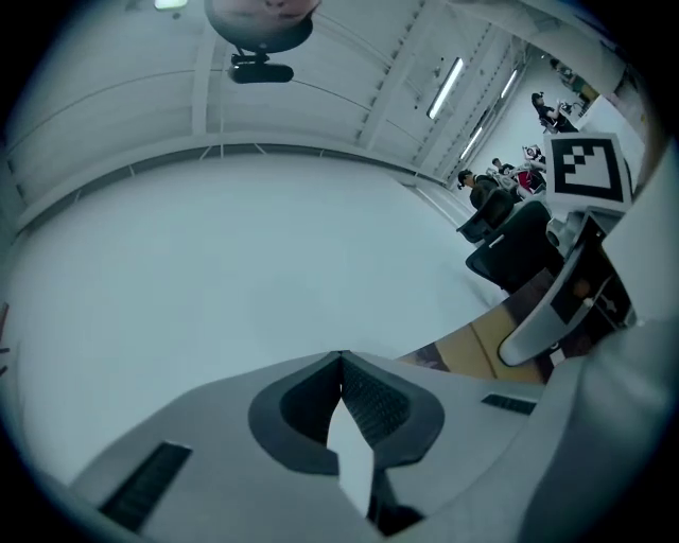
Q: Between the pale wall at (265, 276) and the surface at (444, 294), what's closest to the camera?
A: The pale wall at (265, 276)
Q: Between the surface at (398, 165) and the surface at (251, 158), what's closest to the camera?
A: The surface at (251, 158)
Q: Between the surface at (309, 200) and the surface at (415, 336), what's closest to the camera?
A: The surface at (415, 336)
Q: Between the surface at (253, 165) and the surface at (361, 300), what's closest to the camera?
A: The surface at (361, 300)
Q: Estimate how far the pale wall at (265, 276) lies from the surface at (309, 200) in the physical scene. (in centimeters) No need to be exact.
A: 56 cm
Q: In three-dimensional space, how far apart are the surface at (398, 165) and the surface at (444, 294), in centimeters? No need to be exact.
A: 278 cm
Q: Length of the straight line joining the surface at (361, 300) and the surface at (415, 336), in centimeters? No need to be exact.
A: 25 cm
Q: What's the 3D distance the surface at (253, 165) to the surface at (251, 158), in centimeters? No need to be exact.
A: 17 cm
